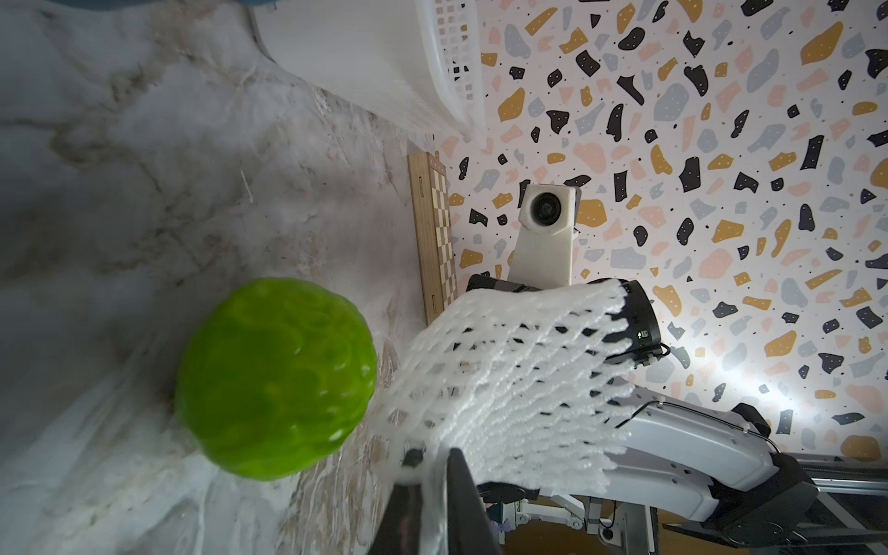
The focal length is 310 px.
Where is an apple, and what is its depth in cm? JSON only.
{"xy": [273, 379], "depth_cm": 10.2}
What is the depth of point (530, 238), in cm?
24.1
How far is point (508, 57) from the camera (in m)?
0.58
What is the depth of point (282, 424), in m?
0.10
